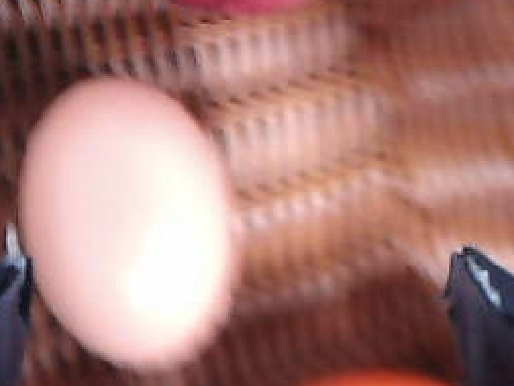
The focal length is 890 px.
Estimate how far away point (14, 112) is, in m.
0.21
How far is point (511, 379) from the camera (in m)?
0.10
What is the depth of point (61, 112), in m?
0.18
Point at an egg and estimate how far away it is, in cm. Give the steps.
Position in the image: (128, 222)
Endpoints: (128, 81), (128, 367)
Span in the image = 367 − 81 = 286 px
Real span ≈ 5.9 cm
Depth = focal length × real span ÷ span in the image = 890 × 5.9 ÷ 286 = 18.4 cm
